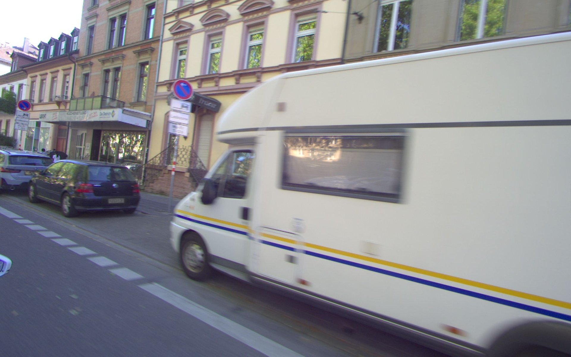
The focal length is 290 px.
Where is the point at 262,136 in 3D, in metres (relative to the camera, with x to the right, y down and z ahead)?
(-0.28, -0.56, 3.40)

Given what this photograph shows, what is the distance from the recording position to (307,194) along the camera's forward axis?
309 cm

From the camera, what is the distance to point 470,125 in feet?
7.40

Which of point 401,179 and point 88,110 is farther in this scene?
point 88,110

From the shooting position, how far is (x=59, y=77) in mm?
23330

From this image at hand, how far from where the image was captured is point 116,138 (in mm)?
21474

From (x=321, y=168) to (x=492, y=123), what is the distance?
4.83 feet

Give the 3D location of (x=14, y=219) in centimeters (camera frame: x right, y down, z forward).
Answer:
(-611, 70, 657)

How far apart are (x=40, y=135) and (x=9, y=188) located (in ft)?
66.2

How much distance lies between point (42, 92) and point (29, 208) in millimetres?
23832

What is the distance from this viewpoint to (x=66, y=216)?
7280mm

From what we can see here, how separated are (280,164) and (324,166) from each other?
51 centimetres

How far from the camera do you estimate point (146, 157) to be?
52.2 ft

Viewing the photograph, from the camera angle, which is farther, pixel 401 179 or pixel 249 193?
pixel 249 193

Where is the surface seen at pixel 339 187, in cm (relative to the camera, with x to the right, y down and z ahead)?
(52, 1, 287)

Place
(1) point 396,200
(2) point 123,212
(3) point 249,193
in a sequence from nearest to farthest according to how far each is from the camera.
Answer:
(1) point 396,200 → (3) point 249,193 → (2) point 123,212

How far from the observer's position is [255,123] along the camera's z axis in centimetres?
347

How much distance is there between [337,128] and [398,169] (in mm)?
679

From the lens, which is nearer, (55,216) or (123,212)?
(55,216)

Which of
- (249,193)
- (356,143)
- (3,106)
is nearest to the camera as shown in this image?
(356,143)

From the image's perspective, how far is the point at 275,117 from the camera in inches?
131

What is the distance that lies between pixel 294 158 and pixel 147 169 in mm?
14925

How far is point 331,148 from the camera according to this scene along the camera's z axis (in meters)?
2.97
